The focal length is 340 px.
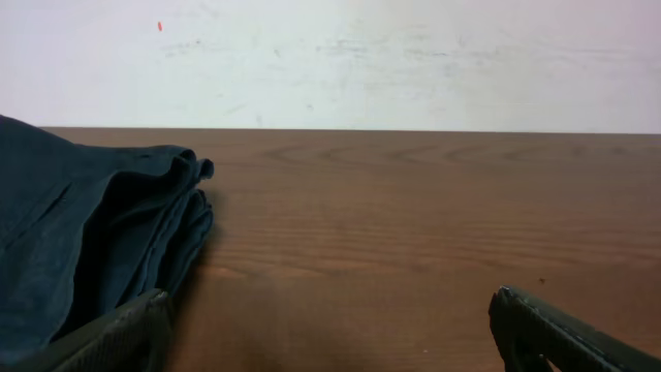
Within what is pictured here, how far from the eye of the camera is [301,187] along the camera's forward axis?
45.3 centimetres

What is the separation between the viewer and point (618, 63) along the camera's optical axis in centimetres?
59.8

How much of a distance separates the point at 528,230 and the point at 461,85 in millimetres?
310

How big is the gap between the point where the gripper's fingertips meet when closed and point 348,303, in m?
0.21

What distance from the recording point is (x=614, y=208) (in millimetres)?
444

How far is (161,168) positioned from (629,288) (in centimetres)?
44.1

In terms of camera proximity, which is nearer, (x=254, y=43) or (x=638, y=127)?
(x=254, y=43)

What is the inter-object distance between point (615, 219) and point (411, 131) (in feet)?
1.09

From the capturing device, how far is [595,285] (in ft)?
1.07

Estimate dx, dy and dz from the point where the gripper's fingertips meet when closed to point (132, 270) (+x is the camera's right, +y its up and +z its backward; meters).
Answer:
(-0.130, -0.021, -0.121)

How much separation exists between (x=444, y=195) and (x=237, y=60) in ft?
1.29

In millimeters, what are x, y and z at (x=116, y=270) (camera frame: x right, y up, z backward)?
(-137, -53, -210)

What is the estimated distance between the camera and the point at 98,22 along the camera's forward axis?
1.672 ft

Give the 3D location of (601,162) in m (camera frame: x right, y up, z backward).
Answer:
(0.453, 0.041, -0.561)

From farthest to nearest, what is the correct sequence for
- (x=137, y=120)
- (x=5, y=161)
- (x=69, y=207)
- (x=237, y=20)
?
(x=137, y=120) → (x=237, y=20) → (x=5, y=161) → (x=69, y=207)

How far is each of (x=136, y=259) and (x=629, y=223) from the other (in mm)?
539

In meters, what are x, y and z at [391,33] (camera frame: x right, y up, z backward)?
(0.095, 0.250, -0.545)

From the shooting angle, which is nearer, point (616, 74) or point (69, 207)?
point (69, 207)

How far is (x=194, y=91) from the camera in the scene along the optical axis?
57.3 cm

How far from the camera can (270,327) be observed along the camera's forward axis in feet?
0.89

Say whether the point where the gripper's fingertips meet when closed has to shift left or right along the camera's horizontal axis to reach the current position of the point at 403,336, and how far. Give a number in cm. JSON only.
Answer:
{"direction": "right", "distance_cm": 5.7}

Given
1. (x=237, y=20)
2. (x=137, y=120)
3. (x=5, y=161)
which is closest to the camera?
(x=5, y=161)

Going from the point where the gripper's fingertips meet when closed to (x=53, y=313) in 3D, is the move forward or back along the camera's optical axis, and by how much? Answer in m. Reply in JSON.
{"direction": "forward", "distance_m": 0.075}

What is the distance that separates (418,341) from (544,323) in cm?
21.8

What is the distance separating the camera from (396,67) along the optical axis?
1.884ft

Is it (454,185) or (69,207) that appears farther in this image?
(454,185)

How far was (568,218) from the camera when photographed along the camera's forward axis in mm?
421
